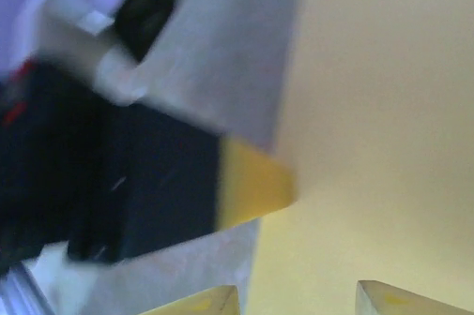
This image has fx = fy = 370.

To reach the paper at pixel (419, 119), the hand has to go right.
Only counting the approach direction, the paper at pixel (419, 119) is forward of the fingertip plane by 79mm.
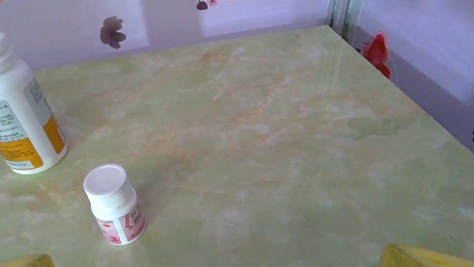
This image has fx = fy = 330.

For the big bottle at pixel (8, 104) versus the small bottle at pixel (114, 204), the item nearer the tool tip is the small bottle.
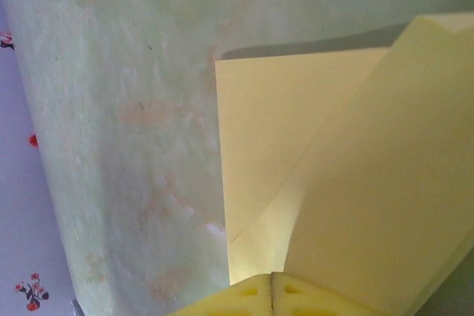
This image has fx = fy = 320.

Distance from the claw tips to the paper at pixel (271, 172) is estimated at 34mm.
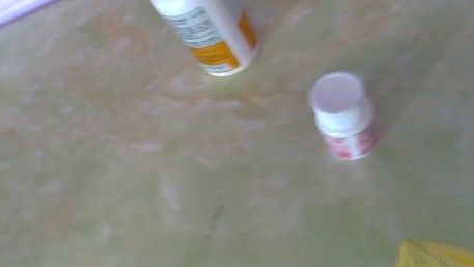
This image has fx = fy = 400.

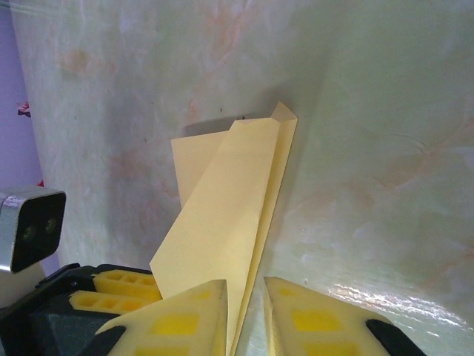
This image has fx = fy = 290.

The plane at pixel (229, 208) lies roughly 57mm from the fingertips.
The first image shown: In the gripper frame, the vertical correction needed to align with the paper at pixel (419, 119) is 21mm up.
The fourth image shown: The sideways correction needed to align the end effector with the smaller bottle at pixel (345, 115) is 76mm right.
